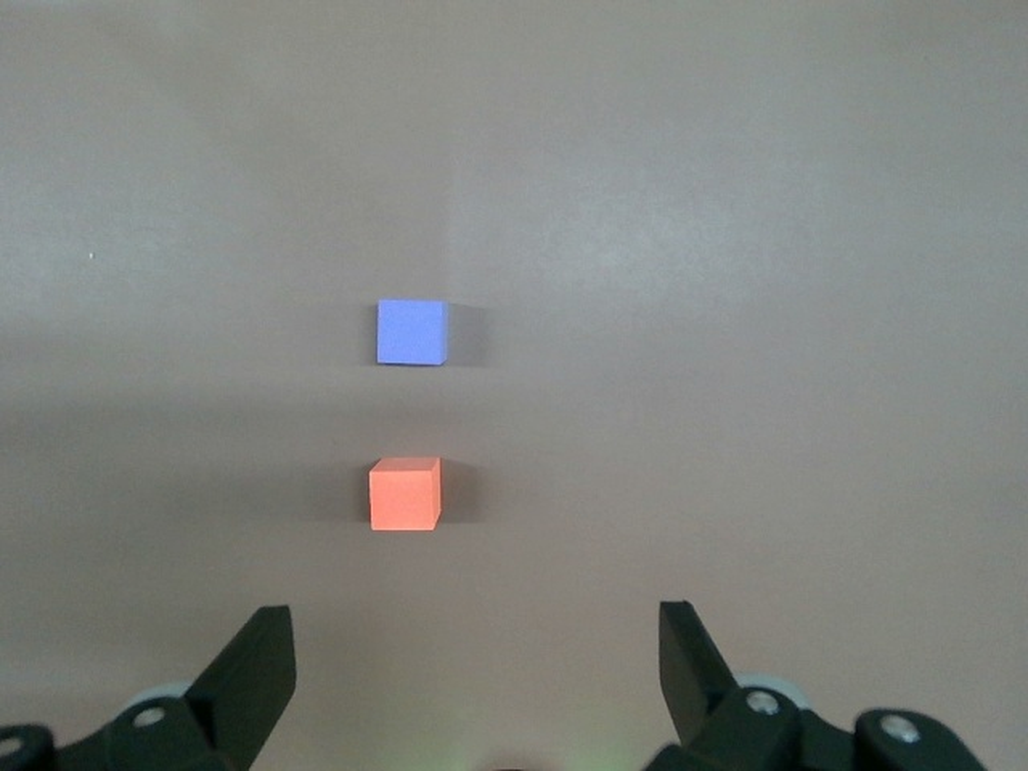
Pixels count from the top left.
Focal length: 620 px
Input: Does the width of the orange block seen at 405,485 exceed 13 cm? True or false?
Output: False
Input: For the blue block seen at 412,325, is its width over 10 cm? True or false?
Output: False
